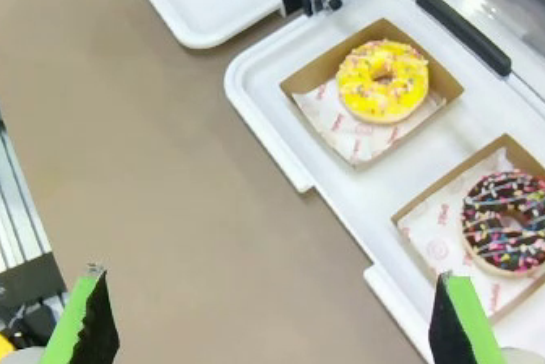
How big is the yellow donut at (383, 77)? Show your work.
Actual span ~ 9.5 cm
Opposite edges: (351, 112), (415, 48)
Span in the image = sqrt((415 - 351)**2 + (112 - 48)**2) = 91 px
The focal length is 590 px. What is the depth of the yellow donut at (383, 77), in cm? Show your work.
Depth = focal length * actual span / span in the image = 590 * 9.5 / 91 = 61.6 cm
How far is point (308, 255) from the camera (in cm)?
54.2
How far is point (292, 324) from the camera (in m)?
0.51
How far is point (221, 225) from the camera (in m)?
0.58
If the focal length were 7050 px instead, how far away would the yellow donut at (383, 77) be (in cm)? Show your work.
Depth = focal length * actual span / span in the image = 7050 * 9.5 / 91 = 736.0 cm
